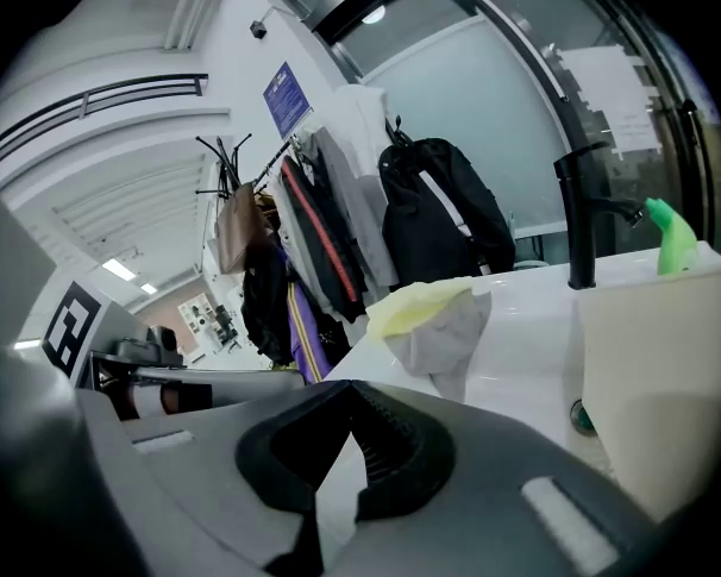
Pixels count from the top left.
Input: Less than 6 inches between the lens and pixel [482, 277]?
Output: Nope.
Input: camera to pixel [483, 395] longer than camera to pixel [289, 324]?
Output: Nope.
Input: Next: pixel [352, 318] or pixel [414, 145], which is closer to the camera?
Output: Pixel [414, 145].
Input: Is pixel [328, 332] less than 22 inches out from the lens?
Output: Nope.
Input: i need the depth for pixel [409, 334]
Output: 9.8 inches.
Input: Estimate the distance that separates pixel [409, 334] and pixel [414, 145].
Output: 23.6 inches.
